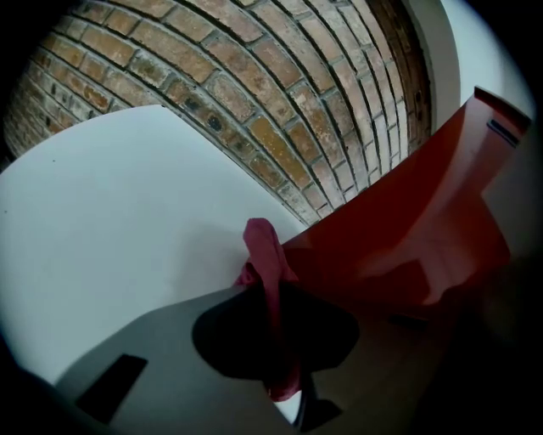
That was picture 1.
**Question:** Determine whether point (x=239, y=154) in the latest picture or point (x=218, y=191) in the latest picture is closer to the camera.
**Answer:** point (x=218, y=191) in the latest picture

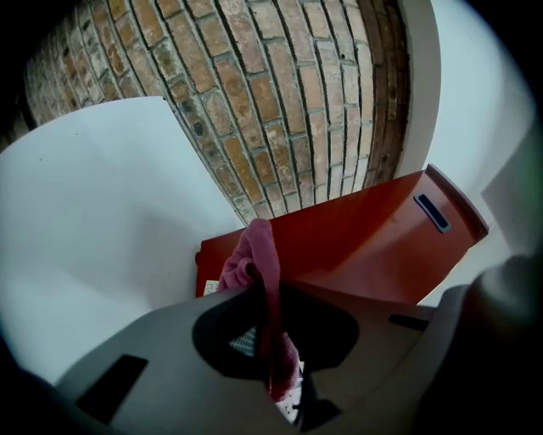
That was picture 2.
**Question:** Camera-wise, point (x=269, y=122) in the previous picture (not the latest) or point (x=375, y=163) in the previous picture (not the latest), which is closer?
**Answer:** point (x=269, y=122) in the previous picture (not the latest)

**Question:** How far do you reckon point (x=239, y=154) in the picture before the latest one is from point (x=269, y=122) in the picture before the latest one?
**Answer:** 3.9 inches

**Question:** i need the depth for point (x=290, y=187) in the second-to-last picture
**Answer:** 14.6 inches

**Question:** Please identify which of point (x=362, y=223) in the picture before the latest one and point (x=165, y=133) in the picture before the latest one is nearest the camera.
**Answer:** point (x=362, y=223) in the picture before the latest one

